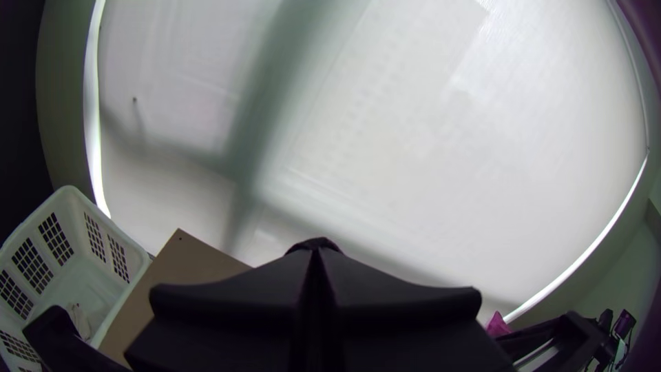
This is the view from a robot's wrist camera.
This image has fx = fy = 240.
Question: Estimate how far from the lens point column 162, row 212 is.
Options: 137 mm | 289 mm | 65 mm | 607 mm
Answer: 607 mm

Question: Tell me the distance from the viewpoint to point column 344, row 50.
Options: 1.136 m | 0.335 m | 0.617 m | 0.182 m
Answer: 0.335 m

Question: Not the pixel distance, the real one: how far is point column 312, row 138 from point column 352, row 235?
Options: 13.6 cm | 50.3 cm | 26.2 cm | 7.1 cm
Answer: 26.2 cm

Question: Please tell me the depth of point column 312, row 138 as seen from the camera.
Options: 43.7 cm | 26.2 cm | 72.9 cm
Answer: 43.7 cm

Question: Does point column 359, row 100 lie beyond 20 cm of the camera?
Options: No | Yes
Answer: Yes

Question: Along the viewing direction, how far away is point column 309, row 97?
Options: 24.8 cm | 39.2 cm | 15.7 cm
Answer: 39.2 cm

